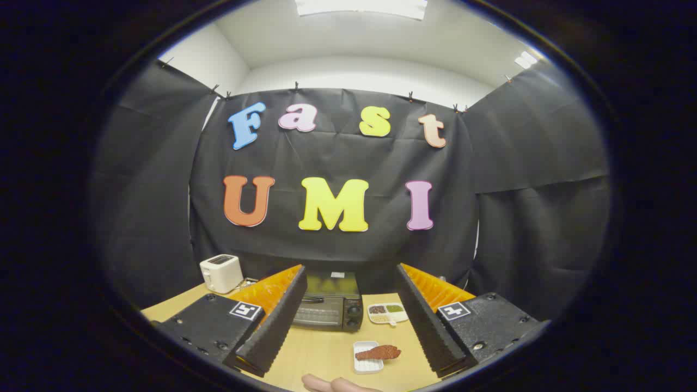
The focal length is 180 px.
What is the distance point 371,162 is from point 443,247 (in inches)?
27.28

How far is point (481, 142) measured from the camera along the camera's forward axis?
2.831ft

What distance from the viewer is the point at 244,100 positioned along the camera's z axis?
2.897ft

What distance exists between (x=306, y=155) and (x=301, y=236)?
0.495 meters

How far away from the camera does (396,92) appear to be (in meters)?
1.047

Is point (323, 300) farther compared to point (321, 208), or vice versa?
point (321, 208)

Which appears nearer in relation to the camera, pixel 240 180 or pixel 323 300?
pixel 323 300

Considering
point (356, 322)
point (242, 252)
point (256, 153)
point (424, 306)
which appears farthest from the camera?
point (256, 153)

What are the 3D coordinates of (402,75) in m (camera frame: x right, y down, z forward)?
(0.415, -1.195, 1.063)

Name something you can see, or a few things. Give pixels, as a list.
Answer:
- food (378, 353)

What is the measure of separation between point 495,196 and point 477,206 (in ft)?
0.546

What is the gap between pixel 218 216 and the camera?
783 mm

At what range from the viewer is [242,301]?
0.229ft

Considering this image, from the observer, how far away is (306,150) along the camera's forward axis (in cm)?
92.0

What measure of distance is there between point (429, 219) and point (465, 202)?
27.9cm

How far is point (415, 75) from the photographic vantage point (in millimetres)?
1064

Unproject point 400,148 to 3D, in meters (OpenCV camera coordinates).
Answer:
(0.277, -0.341, 0.968)

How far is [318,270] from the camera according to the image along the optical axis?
0.806m
